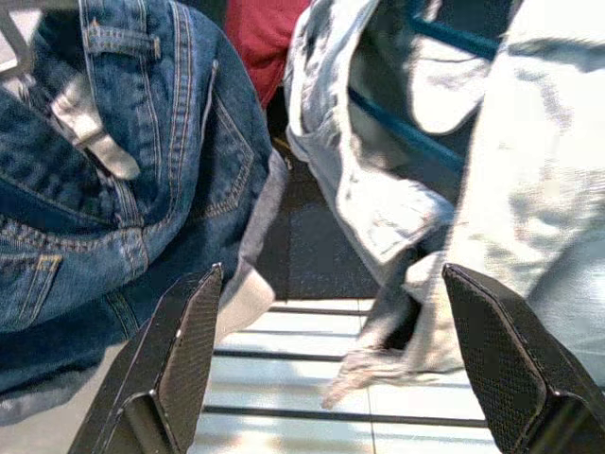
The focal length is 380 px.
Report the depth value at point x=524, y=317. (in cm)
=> about 8.1 centimetres
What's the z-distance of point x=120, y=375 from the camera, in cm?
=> about 6.9 centimetres
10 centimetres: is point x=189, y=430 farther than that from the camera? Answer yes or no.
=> no
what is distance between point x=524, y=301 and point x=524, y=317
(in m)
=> about 0.007 metres
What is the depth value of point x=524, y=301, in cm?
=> about 8.7 centimetres
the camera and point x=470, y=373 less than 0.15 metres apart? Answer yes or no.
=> yes
